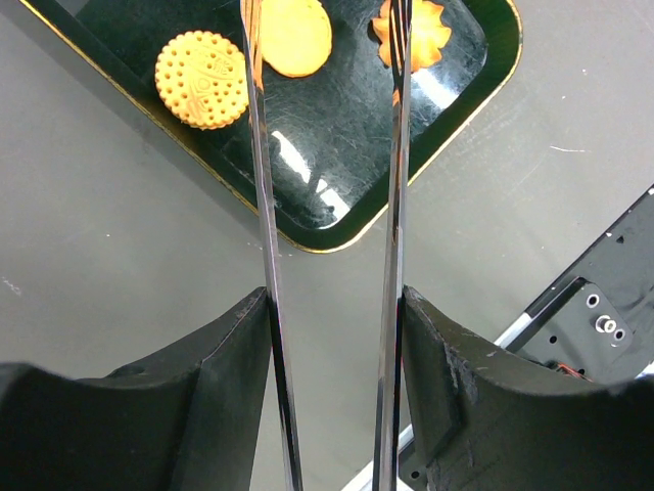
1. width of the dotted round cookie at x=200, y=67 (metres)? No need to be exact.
0.04 m.
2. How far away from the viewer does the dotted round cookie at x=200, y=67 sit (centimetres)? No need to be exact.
20 cm.
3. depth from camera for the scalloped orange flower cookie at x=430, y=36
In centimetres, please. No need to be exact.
22 cm.
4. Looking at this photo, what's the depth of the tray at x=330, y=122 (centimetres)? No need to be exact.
23 cm.
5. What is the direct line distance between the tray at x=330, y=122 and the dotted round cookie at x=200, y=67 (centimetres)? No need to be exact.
7 cm.
